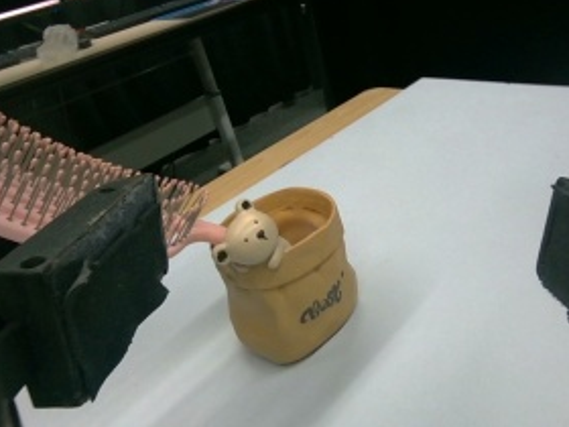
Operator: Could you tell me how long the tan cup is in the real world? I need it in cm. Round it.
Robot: 10 cm
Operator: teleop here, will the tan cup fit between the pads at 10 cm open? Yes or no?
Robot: yes
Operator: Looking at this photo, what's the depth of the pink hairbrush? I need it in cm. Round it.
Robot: 18 cm
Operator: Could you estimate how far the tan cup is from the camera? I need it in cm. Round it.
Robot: 24 cm
